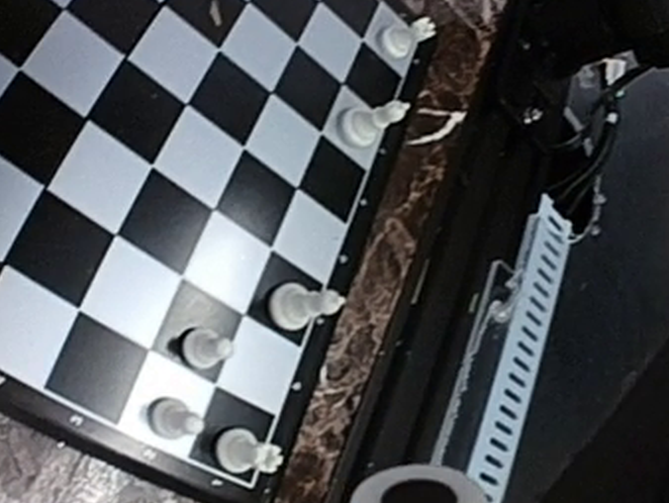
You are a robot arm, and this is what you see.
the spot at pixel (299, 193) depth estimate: 30.3 cm
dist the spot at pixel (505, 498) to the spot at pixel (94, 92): 31.9 cm
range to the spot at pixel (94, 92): 24.6 cm
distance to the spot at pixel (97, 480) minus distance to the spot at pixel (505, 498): -14.2 cm
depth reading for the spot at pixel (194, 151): 27.2 cm
